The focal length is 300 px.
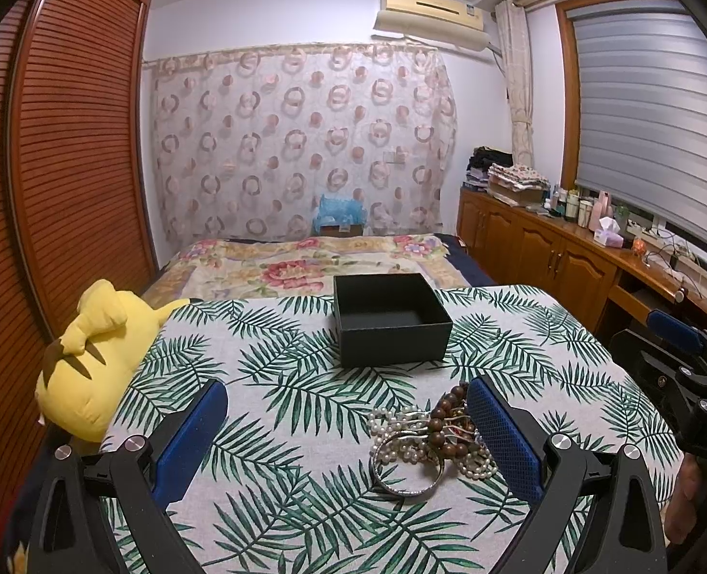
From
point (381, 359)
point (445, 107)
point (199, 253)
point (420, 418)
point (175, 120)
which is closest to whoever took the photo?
point (420, 418)

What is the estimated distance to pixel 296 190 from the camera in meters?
2.084

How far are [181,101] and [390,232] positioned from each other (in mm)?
1937

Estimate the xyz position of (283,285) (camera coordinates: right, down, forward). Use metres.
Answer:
(-0.274, -0.008, 1.143)

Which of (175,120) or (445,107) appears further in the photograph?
(445,107)

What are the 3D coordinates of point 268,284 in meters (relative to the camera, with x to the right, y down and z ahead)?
(-0.340, -0.013, 1.150)

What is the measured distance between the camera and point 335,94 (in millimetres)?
1808

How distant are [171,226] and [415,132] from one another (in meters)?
2.031

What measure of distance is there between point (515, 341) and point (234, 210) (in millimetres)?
2123

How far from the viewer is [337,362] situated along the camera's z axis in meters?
0.347

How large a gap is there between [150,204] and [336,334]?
2.290m

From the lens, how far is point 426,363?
34.5cm

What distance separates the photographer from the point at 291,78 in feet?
5.574

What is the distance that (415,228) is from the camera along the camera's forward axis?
2306 mm

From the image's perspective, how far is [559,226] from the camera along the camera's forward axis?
4.265 ft

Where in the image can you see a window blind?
(650, 123)

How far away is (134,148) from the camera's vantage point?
0.931 metres

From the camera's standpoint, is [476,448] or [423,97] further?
[423,97]
